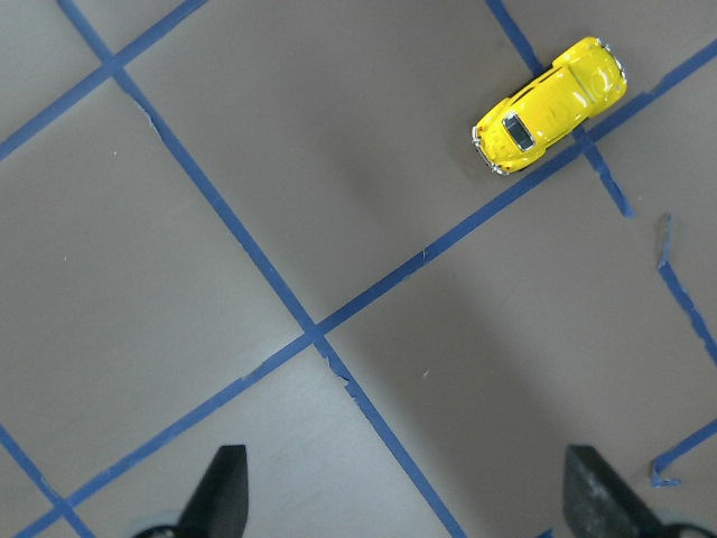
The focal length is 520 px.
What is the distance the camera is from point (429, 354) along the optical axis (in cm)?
42.9

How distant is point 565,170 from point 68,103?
39.9 centimetres

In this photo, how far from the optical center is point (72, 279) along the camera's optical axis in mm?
436

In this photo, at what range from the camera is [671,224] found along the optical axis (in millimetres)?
405

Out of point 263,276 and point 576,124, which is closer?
point 576,124

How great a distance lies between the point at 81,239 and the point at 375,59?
0.924 feet

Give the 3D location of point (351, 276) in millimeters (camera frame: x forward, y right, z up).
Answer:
(424, -10, -7)

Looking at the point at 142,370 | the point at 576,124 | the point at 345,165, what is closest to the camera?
the point at 576,124

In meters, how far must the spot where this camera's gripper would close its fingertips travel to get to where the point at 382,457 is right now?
0.30

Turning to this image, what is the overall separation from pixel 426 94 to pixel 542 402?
0.27 metres

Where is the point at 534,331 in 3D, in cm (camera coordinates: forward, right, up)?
(42.2, 13.9, -5.1)

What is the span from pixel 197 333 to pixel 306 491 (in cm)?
16.7

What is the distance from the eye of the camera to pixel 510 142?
382mm

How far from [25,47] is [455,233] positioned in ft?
1.23

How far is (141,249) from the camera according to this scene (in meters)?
0.43

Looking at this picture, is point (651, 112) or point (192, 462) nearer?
point (651, 112)

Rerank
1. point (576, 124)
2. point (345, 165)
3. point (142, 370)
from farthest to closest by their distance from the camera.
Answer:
point (142, 370)
point (345, 165)
point (576, 124)

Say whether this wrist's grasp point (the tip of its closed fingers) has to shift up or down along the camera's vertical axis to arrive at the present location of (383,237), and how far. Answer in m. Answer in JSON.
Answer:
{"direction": "up", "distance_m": 0.084}

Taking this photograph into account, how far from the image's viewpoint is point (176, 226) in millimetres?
425

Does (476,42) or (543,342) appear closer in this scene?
(476,42)

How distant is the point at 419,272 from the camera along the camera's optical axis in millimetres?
420

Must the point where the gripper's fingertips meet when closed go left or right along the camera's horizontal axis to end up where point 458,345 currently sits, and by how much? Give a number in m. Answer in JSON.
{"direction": "right", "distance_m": 0.067}

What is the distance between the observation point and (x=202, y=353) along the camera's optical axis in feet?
1.44

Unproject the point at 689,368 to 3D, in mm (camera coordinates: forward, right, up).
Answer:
(419, 265, -81)

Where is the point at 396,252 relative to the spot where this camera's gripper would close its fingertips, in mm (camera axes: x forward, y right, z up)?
(259, 14, 71)

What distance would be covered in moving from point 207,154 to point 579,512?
1.212 feet

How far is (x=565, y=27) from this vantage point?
390 millimetres
